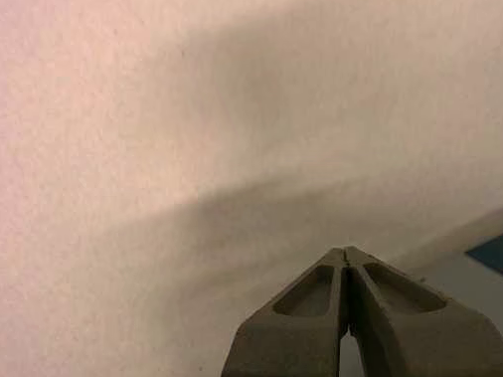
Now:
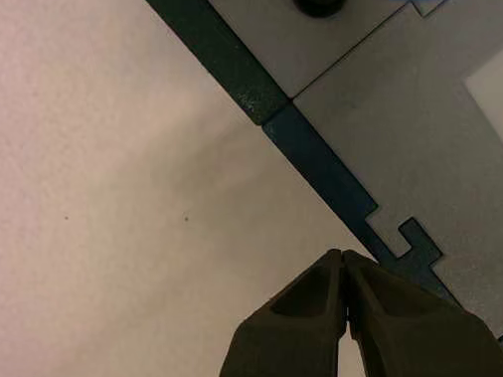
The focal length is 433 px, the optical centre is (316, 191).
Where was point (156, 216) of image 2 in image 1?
out of view
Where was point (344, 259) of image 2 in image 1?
on the gripper
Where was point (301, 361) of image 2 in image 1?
on the gripper
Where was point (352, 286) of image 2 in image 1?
on the gripper
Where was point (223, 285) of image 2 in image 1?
out of view
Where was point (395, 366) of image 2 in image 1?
on the gripper
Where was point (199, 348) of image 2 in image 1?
out of view
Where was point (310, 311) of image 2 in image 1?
on the gripper
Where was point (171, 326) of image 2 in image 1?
out of view
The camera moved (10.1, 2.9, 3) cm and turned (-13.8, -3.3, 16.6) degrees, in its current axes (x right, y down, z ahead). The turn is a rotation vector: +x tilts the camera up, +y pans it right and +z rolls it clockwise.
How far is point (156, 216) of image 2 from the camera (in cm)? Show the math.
Match in image 1: out of view, so can't triangulate
Depth ≈ 18.7 cm
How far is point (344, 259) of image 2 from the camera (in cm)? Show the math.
Match in image 1: it moves with the camera, so can't triangulate
Depth ≈ 12.6 cm
